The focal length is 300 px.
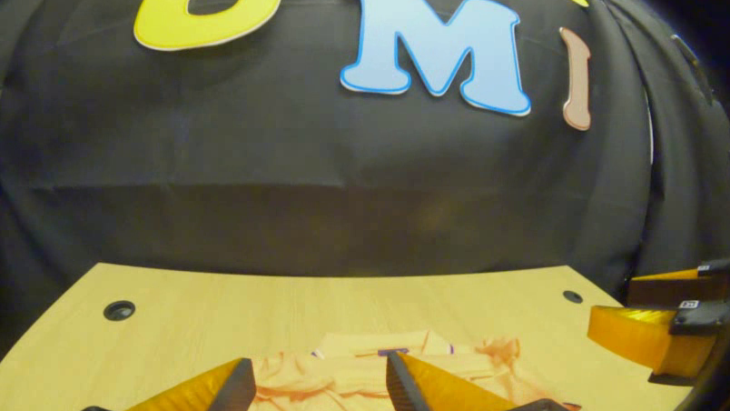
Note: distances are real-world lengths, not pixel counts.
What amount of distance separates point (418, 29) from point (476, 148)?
269mm

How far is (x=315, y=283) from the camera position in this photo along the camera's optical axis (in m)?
0.497

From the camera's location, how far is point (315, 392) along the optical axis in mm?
261

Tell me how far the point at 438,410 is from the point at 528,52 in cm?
69.5

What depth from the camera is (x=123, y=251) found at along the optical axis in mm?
435

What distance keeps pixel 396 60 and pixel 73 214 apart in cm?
73.0

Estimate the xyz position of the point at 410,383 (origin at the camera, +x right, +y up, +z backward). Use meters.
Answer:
(0.024, -0.087, -0.104)

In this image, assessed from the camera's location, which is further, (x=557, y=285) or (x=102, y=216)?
(x=557, y=285)

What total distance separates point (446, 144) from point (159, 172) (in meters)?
0.512

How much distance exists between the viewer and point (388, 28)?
0.417 m

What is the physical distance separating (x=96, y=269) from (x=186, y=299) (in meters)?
0.253

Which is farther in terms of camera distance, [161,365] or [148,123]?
[148,123]

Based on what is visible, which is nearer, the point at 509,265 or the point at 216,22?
the point at 216,22

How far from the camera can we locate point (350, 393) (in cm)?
26.6

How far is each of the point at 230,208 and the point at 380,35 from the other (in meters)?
0.430

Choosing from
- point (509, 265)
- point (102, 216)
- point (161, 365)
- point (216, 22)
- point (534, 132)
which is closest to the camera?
point (161, 365)

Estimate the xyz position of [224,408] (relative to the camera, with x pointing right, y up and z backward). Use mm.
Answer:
(-50, -88, -75)

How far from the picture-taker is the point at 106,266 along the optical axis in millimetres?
407

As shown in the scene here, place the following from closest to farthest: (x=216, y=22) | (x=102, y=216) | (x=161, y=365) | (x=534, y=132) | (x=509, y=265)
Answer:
(x=161, y=365) → (x=216, y=22) → (x=102, y=216) → (x=534, y=132) → (x=509, y=265)

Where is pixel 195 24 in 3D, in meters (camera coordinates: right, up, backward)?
(-0.273, 0.376, -0.350)

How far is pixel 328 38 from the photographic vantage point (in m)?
0.410

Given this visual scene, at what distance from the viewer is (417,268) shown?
56.8 centimetres

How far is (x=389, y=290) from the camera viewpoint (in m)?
0.505
